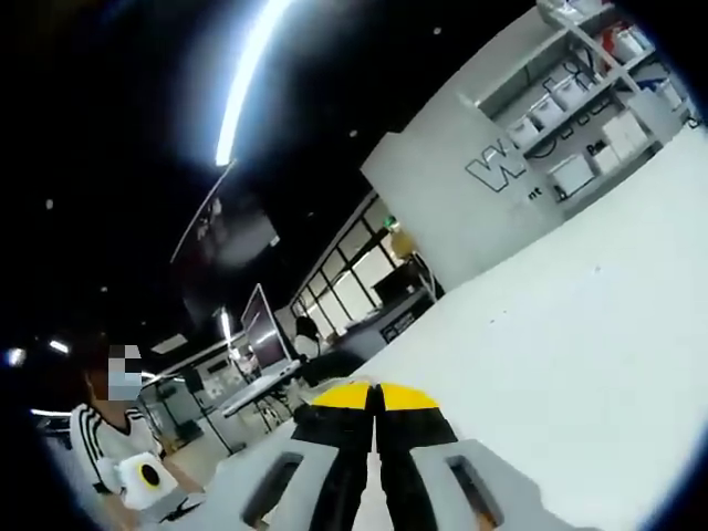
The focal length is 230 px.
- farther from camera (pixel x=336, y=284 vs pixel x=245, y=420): pixel x=336, y=284
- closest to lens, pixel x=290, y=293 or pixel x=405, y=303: pixel x=405, y=303
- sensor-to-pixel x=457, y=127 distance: 7.0 ft
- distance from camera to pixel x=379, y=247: 13.3 ft
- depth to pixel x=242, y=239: 2.0 ft
